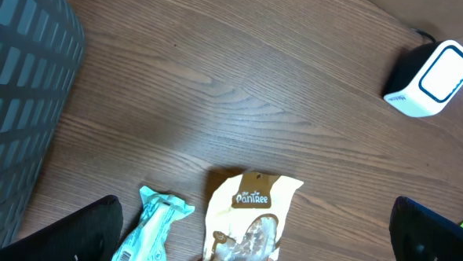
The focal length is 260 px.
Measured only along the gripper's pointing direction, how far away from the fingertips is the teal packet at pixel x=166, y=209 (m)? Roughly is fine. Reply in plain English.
About 0.19 metres.
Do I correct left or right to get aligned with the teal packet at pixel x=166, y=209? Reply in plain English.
Going by the photo, left.
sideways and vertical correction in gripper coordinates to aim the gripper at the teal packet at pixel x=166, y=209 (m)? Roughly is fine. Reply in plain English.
You'd move 0.12 metres left and 0.19 metres down.
